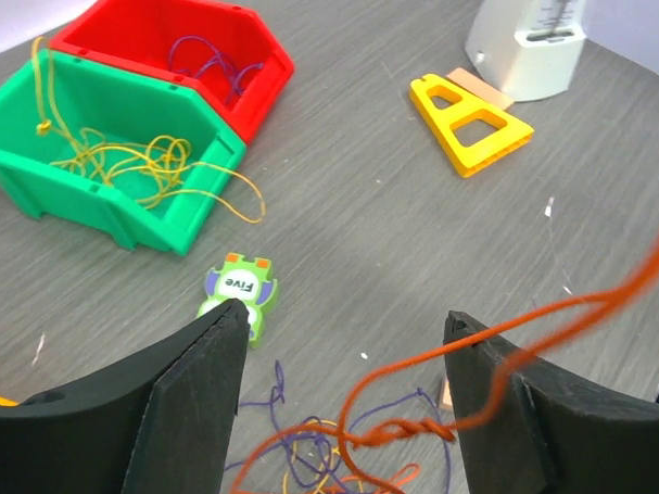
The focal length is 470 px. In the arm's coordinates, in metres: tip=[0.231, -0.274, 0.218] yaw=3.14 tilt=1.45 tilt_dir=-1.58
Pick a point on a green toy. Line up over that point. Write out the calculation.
Green toy: at (243, 281)
Going straight down, the gripper lands at: (331, 452)
Gap right in the picture ≈ -0.071 m
Gap up in the picture ≈ 0.119 m
Picture right, in the arm's axes = (cos(yaw), sin(yaw)) = (cos(3.14), sin(3.14)) = (-1.000, 0.002)
Picture up, in the arm's axes = (-sin(yaw), cos(yaw)) = (-0.002, -1.000)
Move = gap right · picture right + gap up · picture up = -0.071 · (-1.000, 0.002) + 0.119 · (-0.002, -1.000) = (0.071, -0.119) m
Target = tip + move = (0.231, -0.274) + (0.071, -0.119) = (0.302, -0.393) m
Length of the move = √(0.071² + (-0.119)²) = 0.139 m
Already lined up (within 0.02 m)? 0.139 ≥ 0.02, so no
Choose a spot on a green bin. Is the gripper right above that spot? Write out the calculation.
Green bin: at (135, 108)
Going straight down, the gripper lands at: (331, 452)
Gap right in the picture ≈ -0.178 m
Gap up in the picture ≈ 0.268 m
Picture right, in the arm's axes = (cos(yaw), sin(yaw)) = (cos(3.14), sin(3.14)) = (-1.000, 0.002)
Picture up, in the arm's axes = (-sin(yaw), cos(yaw)) = (-0.002, -1.000)
Move = gap right · picture right + gap up · picture up = -0.178 · (-1.000, 0.002) + 0.268 · (-0.002, -1.000) = (0.177, -0.268) m
Target = tip + move = (0.231, -0.274) + (0.177, -0.268) = (0.408, -0.542) m
Length of the move = √(0.177² + (-0.268)²) = 0.321 m
Lined up (within 0.02 m)? 0.321 ≥ 0.02, so no
